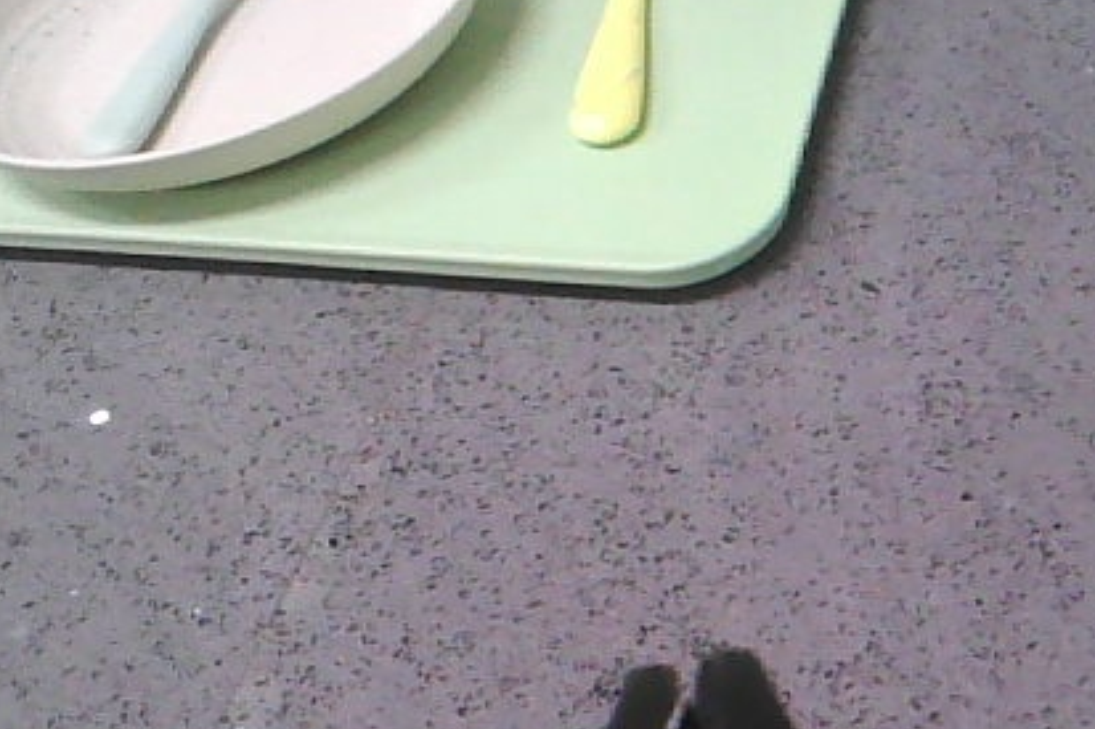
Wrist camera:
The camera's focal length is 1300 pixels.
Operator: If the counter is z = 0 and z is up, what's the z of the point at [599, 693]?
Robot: 0.0 centimetres
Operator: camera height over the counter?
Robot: 24.1 centimetres
